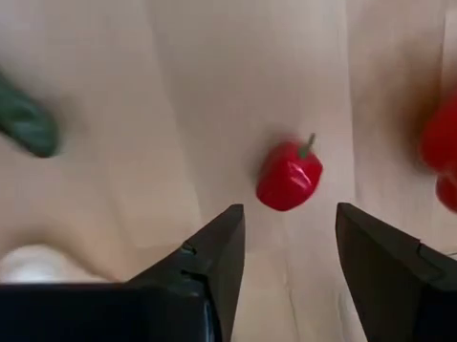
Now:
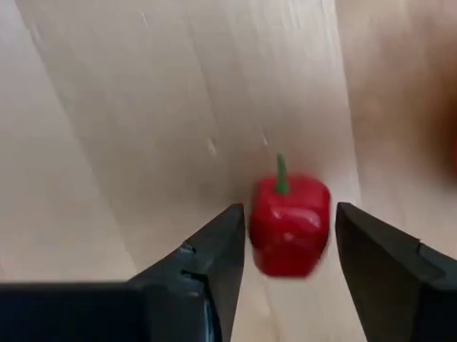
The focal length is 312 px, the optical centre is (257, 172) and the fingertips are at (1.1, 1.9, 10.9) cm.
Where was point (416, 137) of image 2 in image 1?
[395, 130]
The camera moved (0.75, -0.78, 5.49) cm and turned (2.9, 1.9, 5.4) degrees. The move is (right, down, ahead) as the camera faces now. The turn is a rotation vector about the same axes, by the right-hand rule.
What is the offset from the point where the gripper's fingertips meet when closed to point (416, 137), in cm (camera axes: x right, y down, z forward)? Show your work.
In image 1: (395, 130)
Lens distortion: small
With the camera's turn undone = (395, 130) rotated by (-2.9, -1.9, -5.4) degrees = (378, 134)
Parallax in x = 378 - 416 = -38 px
Pixels from centre = 378 - 257 = 121 px
Depth = (focal length * move right - pixels from centre * move ahead) / parallax = (312 * 0.75 - 121 * 5.49) / (-38) = (234 - 664.29) / (-38) = -430.29 / (-38) = 11.3 cm
Right of the camera = (x - centre x) * depth / focal length = (416 - 257) * 11.3 / 312 = 5.8 cm
Down from the camera = (y - centre y) * depth / focal length = (137 - 172) * 11.3 / 312 = -1.3 cm
From the fingertips = (right, down, depth) - fingertips = (5.8, -1.3, 11.3) - (1.1, 1.9, 10.9) = (4.7, -3.2, 0.4) cm
Between the fingers? no
